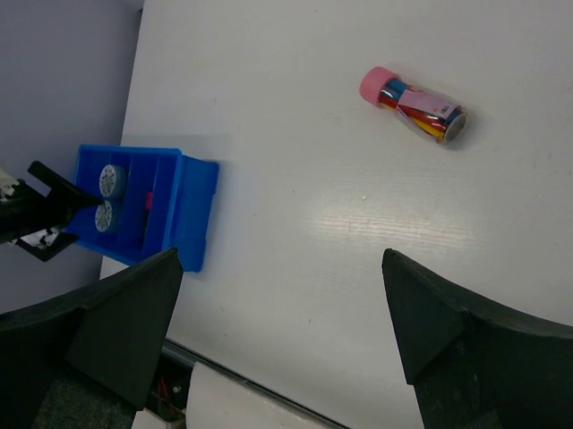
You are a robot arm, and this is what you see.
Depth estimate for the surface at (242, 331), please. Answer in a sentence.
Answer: The camera is separated from the surface at (242, 331) by 531 millimetres.
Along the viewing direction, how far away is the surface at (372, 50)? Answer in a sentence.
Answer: Measured from the camera, the surface at (372, 50) is 454 millimetres away.
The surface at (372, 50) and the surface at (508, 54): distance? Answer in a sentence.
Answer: The straight-line distance between the surface at (372, 50) and the surface at (508, 54) is 158 millimetres.
